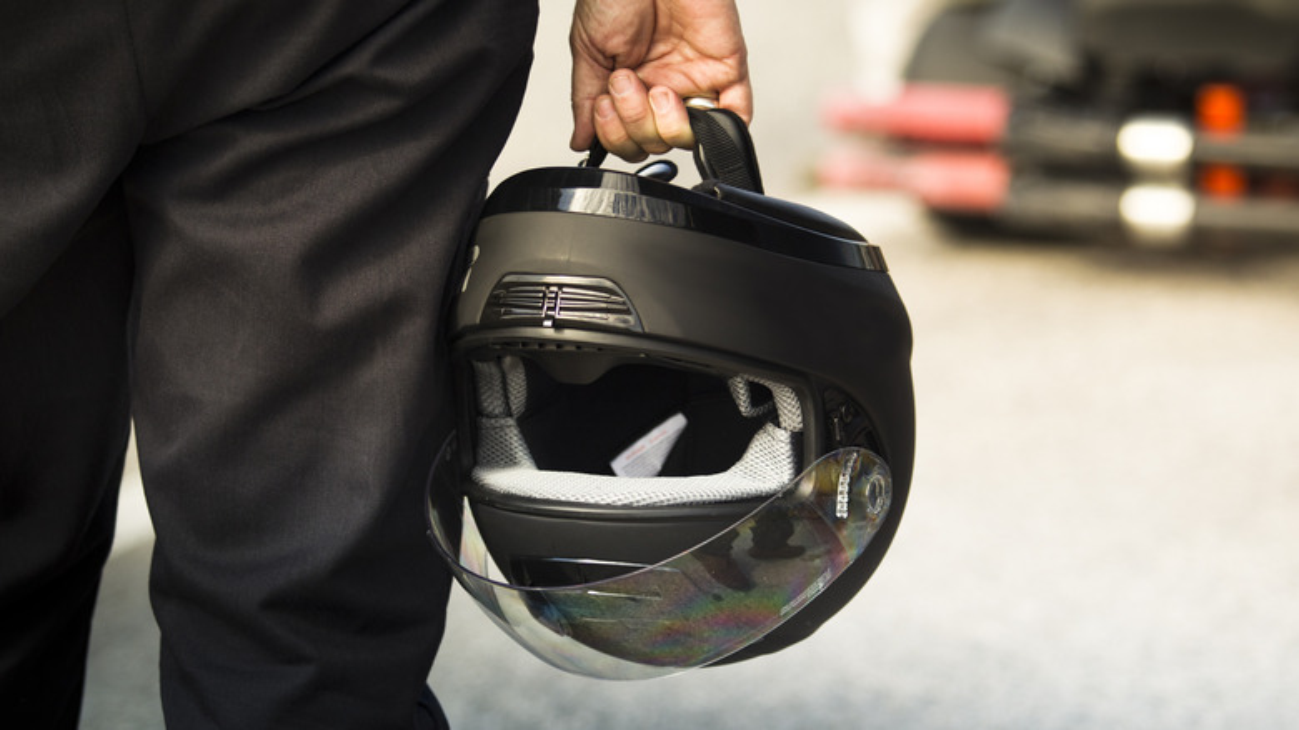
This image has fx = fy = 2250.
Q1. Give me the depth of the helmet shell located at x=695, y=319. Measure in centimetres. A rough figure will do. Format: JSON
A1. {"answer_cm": 124}

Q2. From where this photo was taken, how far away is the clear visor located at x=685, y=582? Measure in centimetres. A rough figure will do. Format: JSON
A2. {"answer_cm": 129}

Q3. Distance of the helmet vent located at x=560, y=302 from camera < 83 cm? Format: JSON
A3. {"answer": false}

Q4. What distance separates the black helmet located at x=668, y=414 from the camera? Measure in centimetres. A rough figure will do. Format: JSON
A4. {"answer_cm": 140}

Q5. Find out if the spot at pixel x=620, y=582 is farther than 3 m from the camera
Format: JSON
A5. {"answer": false}

